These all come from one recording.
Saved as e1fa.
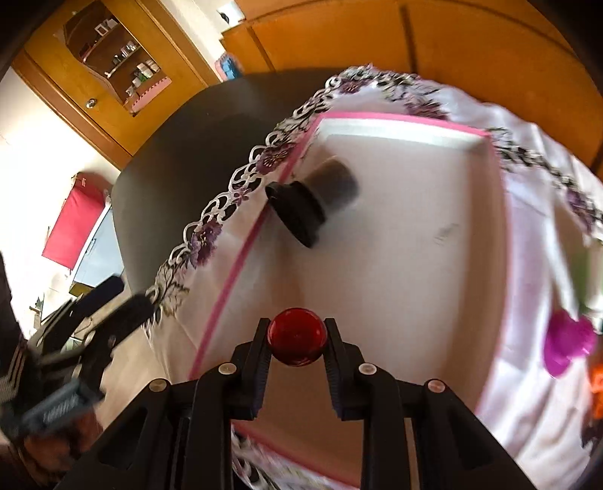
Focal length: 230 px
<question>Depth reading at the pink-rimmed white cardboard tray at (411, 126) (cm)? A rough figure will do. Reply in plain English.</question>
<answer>The pink-rimmed white cardboard tray at (411, 126) has a depth from the camera of 18 cm.</answer>
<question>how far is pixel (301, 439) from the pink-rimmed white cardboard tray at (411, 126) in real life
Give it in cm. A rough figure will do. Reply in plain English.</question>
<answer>The actual distance between the pink-rimmed white cardboard tray at (411, 126) and pixel (301, 439) is close to 29 cm.</answer>
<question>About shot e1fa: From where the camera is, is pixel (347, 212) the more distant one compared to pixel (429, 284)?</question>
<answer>Yes</answer>
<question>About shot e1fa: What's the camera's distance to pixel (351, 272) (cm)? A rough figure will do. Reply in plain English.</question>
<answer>The estimated depth of pixel (351, 272) from the camera is 17 cm.</answer>
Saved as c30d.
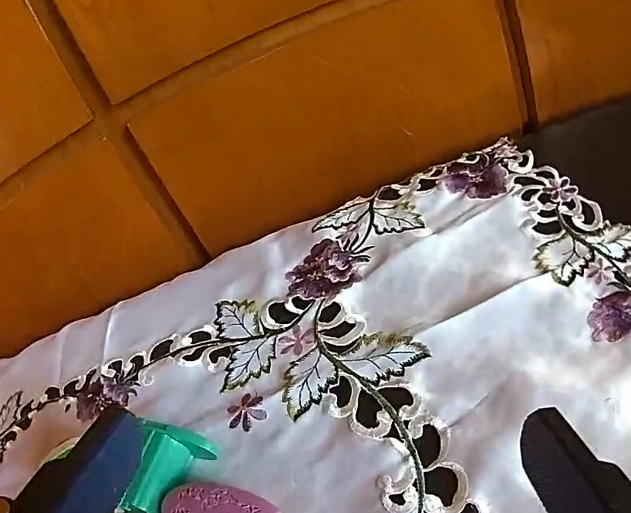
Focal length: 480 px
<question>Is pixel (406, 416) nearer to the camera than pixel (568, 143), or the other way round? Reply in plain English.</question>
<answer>When pixel (568, 143) and pixel (406, 416) are compared by distance to the camera, the closer is pixel (406, 416).</answer>
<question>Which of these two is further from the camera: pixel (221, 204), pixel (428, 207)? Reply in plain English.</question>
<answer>Between pixel (221, 204) and pixel (428, 207), the more distant from the lens is pixel (221, 204).</answer>
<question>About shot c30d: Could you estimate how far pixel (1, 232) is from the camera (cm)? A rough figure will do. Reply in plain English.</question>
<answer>Measured from the camera, pixel (1, 232) is 43 cm away.</answer>
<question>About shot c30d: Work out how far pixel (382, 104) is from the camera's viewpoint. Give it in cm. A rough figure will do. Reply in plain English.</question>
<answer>The distance between the camera and pixel (382, 104) comes out to 44 cm.</answer>
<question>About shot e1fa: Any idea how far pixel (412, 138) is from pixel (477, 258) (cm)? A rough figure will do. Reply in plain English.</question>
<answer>From pixel (412, 138) to pixel (477, 258) it is 14 cm.</answer>
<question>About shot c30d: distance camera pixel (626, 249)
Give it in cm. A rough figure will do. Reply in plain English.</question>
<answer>The camera sees pixel (626, 249) at a depth of 27 cm.</answer>
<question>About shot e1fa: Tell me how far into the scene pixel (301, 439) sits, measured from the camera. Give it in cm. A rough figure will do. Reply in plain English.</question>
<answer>Looking through the camera, pixel (301, 439) is about 13 cm away.</answer>
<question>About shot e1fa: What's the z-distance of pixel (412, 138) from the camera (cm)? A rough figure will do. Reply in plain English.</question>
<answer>Seen from the camera, pixel (412, 138) lies at a depth of 19 cm.</answer>
